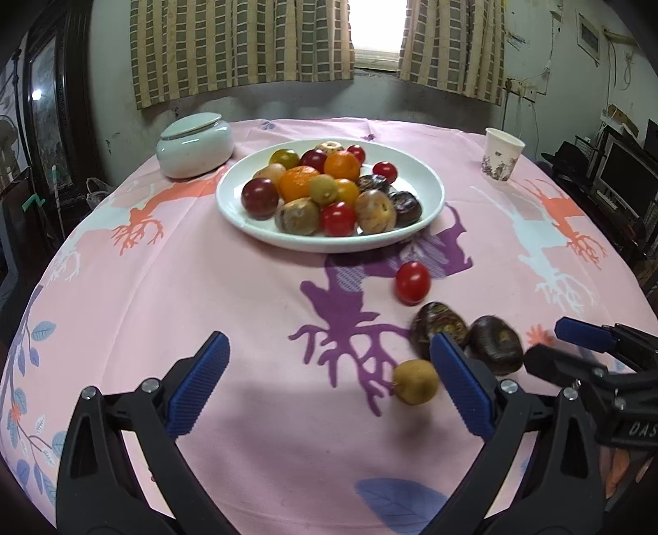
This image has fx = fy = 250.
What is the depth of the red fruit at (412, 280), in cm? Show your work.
True size: about 3.2 cm
Edges: (412, 261), (412, 305)
Size in pixels = 305 - 261 = 44 px
Distance from the camera = focal length * true size / size in pixels = 250 * 3.2 / 44 = 18.2 cm
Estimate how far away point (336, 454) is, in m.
0.110
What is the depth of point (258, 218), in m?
0.247
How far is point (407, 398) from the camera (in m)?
0.125
